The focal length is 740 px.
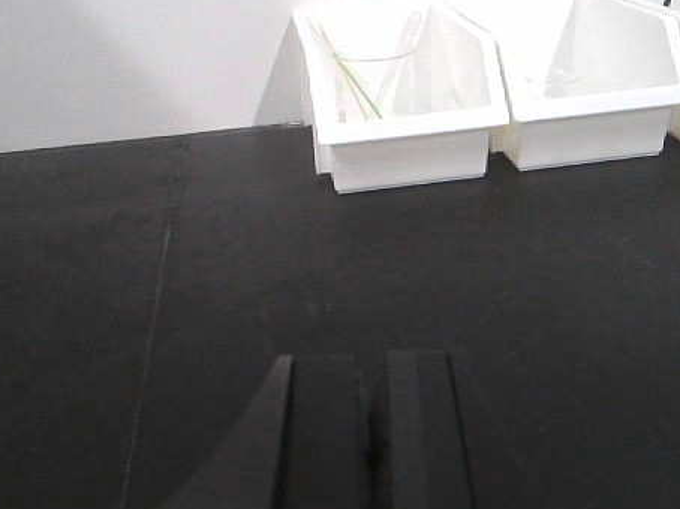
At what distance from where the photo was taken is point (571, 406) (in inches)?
14.45

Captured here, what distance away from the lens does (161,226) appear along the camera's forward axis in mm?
586

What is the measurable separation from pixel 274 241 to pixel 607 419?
0.277m

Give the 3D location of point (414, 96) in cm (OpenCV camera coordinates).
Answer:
(7.9, -16.9, 77.0)

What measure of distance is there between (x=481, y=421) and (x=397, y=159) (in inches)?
20.23

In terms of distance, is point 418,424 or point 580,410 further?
point 580,410

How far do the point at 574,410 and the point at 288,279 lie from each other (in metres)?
0.211

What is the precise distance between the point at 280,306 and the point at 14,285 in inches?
7.75

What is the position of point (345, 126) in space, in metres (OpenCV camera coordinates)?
(0.004, -0.100, 0.566)

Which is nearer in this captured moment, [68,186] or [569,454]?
[569,454]

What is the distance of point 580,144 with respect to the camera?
0.615 m

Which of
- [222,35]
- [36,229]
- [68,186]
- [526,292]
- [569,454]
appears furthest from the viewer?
[222,35]

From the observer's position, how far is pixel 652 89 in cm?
58.8

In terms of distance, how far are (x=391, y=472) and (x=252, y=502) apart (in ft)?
0.054

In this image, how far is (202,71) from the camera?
2.490 ft

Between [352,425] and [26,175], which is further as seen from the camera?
[26,175]

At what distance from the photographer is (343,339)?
434 millimetres

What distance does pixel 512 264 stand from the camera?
1.612 feet

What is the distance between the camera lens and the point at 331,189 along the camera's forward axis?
2.047ft

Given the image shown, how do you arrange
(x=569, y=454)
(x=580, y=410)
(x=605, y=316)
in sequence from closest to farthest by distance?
(x=569, y=454) < (x=580, y=410) < (x=605, y=316)

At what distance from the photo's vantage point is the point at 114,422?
1.272ft

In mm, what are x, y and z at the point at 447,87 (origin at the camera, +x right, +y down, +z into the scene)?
(104, -162, 700)

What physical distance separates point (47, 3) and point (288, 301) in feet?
1.435
